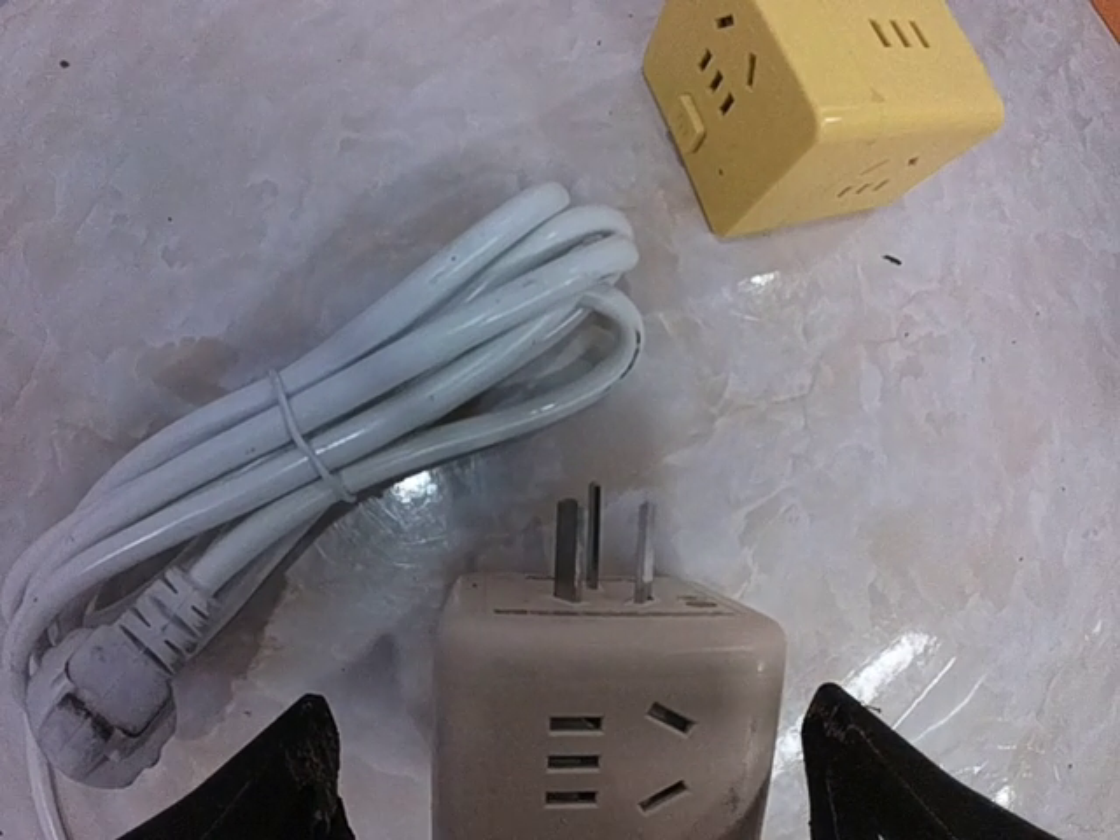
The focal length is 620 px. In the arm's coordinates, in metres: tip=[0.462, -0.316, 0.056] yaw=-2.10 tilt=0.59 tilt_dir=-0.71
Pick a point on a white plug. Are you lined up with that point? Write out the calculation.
White plug: pixel (608, 707)
Where the gripper would land: (569, 727)
Offset right in the picture ≈ 0.004 m
Offset up in the picture ≈ 0.007 m
Picture right, in the arm's axes = (cos(yaw), sin(yaw)) = (cos(-2.10), sin(-2.10)) = (-0.505, -0.863)
Picture up, in the arm's axes = (-sin(yaw), cos(yaw)) = (0.863, -0.505)
Move = offset right * picture right + offset up * picture up = 0.004 * (-0.505, -0.863) + 0.007 * (0.863, -0.505) = (0.004, -0.007) m
Goal = tip + move = (0.462, -0.316) + (0.004, -0.007) = (0.466, -0.323) m
Length of the move = sqrt(0.004^2 + (-0.007)^2) = 0.008 m
Lined up (within 0.02 m)? 0.008 < 0.02, so yes
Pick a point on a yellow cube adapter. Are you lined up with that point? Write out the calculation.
Yellow cube adapter: pixel (811, 109)
Where the gripper would land: (569, 727)
Offset right in the picture ≈ 0.045 m
Offset up in the picture ≈ 0.105 m
Picture right, in the arm's axes = (cos(yaw), sin(yaw)) = (cos(-2.10), sin(-2.10)) = (-0.505, -0.863)
Picture up, in the arm's axes = (-sin(yaw), cos(yaw)) = (0.863, -0.505)
Move = offset right * picture right + offset up * picture up = 0.045 * (-0.505, -0.863) + 0.105 * (0.863, -0.505) = (0.068, -0.092) m
Goal = tip + move = (0.462, -0.316) + (0.068, -0.092) = (0.530, -0.408) m
Length of the move = sqrt(0.068^2 + (-0.092)^2) = 0.114 m
Lined up (within 0.02 m)? 0.114 >= 0.02, so no
